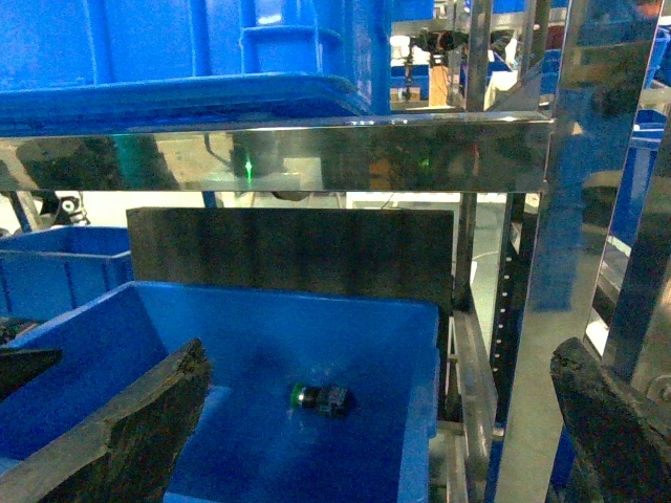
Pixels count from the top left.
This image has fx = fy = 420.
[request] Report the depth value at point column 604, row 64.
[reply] 18.7 centimetres.
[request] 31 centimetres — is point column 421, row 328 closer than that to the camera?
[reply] No.
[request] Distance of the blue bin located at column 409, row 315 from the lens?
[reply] 54.1 centimetres.
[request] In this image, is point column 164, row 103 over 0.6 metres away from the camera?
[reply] No.
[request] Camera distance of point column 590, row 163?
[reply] 20.5 centimetres.
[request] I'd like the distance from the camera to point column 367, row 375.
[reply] 58.3 centimetres.
